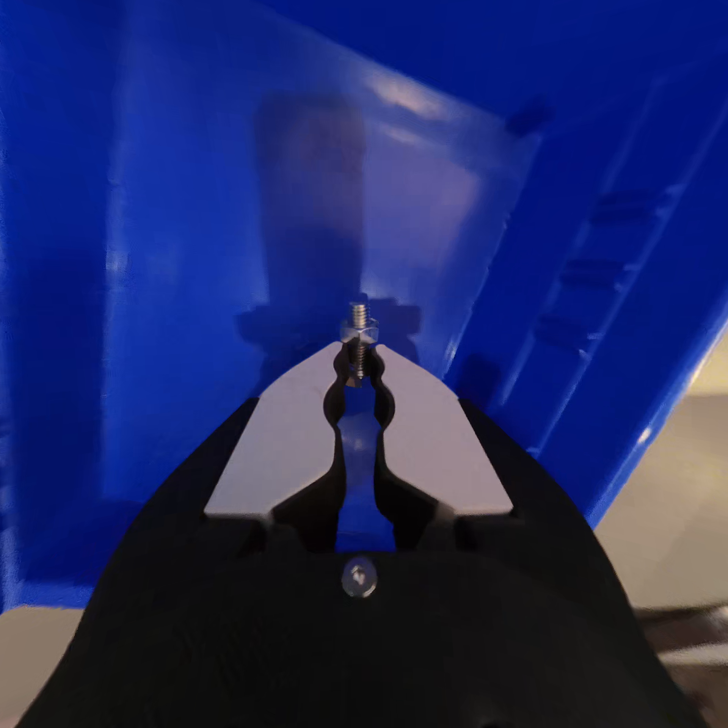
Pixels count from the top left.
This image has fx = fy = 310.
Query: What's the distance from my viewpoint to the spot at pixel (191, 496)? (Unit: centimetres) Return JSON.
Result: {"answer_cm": 6.7}
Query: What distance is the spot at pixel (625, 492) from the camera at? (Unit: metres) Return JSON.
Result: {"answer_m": 0.243}
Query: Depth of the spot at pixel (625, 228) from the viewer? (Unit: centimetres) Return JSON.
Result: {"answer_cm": 9.9}
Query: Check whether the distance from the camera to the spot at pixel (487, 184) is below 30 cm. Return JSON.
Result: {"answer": true}
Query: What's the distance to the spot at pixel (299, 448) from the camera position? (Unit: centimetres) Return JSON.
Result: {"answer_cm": 7.9}
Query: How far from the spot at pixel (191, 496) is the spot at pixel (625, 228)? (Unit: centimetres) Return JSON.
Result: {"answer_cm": 14.7}
